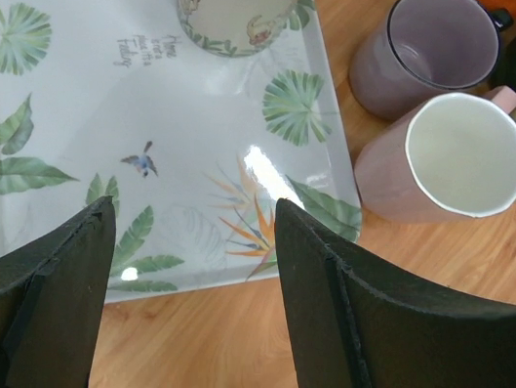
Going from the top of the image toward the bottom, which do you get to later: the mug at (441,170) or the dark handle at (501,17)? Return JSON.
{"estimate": "the mug"}

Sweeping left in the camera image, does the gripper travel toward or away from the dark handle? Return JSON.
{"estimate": "away from"}

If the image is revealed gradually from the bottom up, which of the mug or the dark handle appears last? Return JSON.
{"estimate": "the dark handle"}

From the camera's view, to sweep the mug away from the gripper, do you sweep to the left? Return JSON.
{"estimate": "no"}

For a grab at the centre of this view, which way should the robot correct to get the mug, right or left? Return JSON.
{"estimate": "right"}

